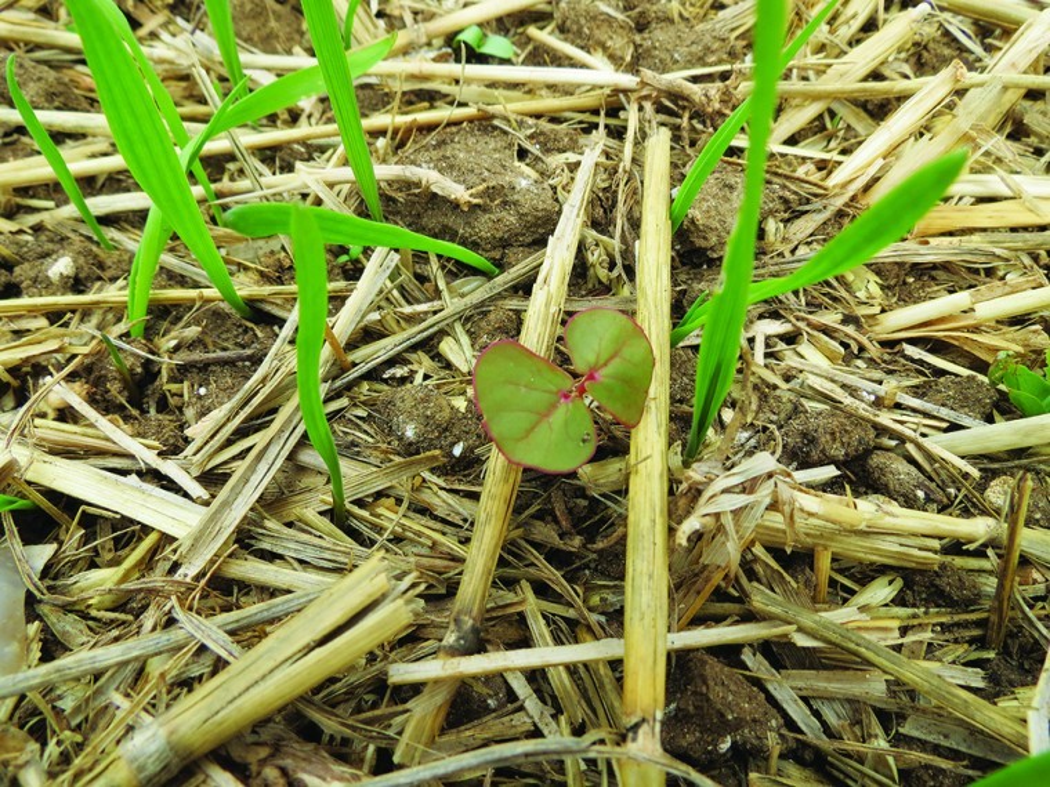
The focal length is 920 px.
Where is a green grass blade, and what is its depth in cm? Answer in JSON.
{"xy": [314, 345], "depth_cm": 11.5}
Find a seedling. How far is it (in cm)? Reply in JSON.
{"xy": [554, 395], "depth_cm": 13.0}
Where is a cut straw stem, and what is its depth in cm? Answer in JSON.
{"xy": [499, 474], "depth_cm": 13.3}
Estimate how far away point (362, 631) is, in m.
0.112
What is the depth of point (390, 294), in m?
0.161
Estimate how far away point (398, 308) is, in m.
0.159
